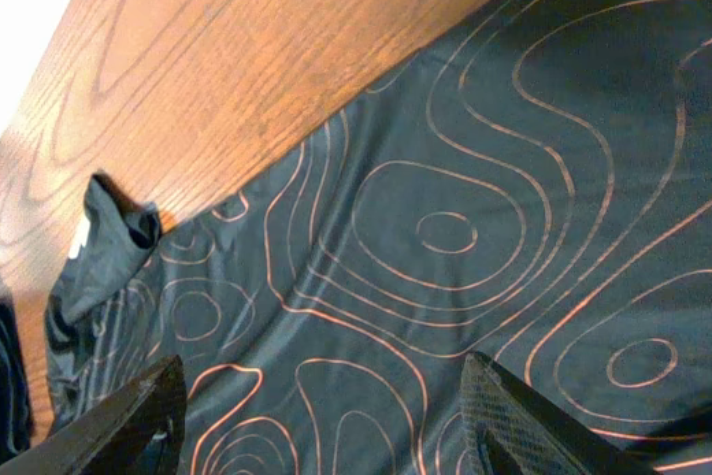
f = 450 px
how should the end effector move to reach the orange-lined cloth @ [504, 188], relative to itself
In centimetres, please. No need to be exact.
Right: 8 centimeters, up: 0 centimeters, forward: 12 centimeters.
Need the left-right offset of the collar @ [106, 242] wrt the fingertips. In centimetres, please. No need to be exact.
Left: 19 centimeters.
what's the forward distance to the collar @ [106, 242] from the fingertips along the gripper's pointing direction
In centimetres, please. No need to be exact.
28 centimeters.
